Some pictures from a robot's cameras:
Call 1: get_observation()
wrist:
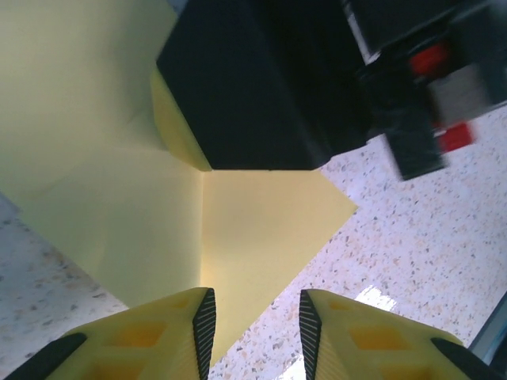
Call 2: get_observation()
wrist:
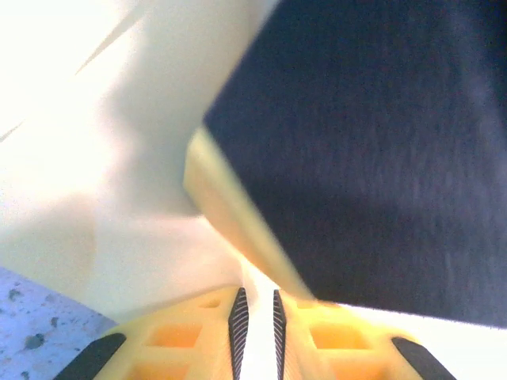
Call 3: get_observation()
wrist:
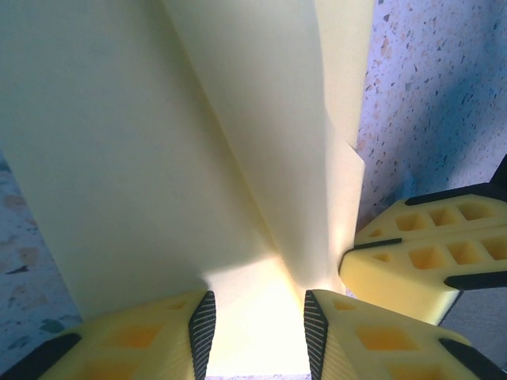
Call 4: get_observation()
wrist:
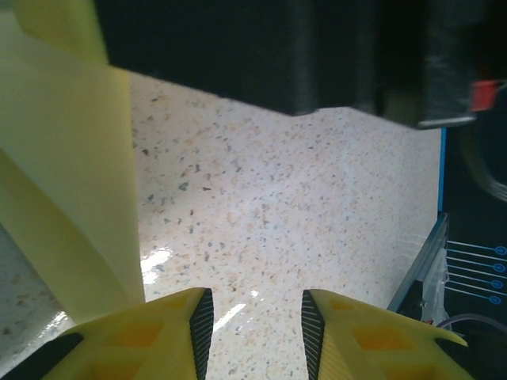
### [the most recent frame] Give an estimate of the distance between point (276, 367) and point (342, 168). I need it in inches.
about 5.6 inches

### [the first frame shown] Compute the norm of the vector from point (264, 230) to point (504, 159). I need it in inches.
about 9.8 inches

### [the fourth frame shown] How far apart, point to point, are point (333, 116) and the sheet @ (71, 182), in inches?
about 6.7 inches

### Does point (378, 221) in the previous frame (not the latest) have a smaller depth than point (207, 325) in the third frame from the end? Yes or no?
no

